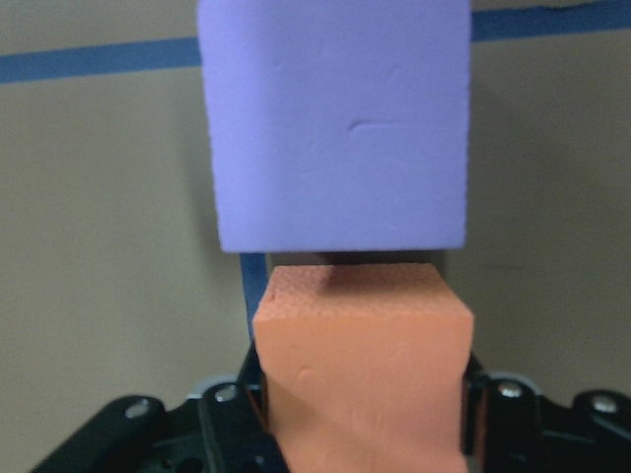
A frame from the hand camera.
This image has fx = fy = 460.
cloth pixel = not in the image
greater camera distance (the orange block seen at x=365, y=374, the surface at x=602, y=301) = surface at x=602, y=301
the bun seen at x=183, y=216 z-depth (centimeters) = can't see any bun
